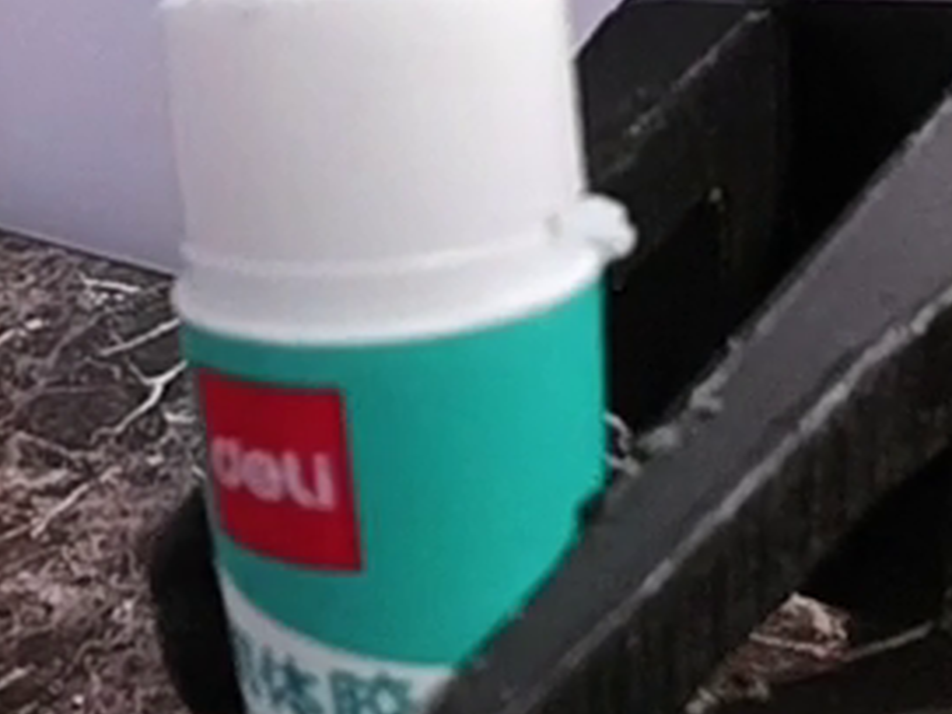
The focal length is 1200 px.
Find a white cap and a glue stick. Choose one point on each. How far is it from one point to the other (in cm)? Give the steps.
White cap: at (369, 43), depth ≈ 5.4 cm
Glue stick: at (393, 253), depth ≈ 5.6 cm
Gap in the image plane ≈ 1.0 cm
Depth gap = 5.6 − 5.4 = 0.2 cm
Distance = √(gap in the image plane² + depth gap²) = √(1.0² + 0.2²) = 1.0 cm
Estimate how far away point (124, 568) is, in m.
0.499
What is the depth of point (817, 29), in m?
0.114
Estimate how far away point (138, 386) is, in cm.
64.3
